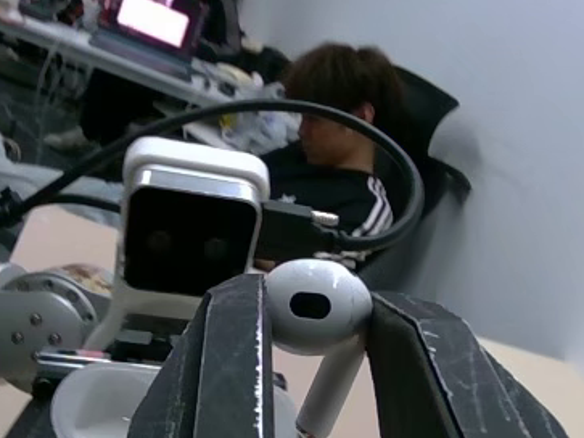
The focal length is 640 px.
### Guess how far the earbud is from the lens. I need it in inches. Write "can't see it" for anything that's not in the picture.
3.9 inches

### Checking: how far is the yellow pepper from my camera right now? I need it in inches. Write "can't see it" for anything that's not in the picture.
can't see it

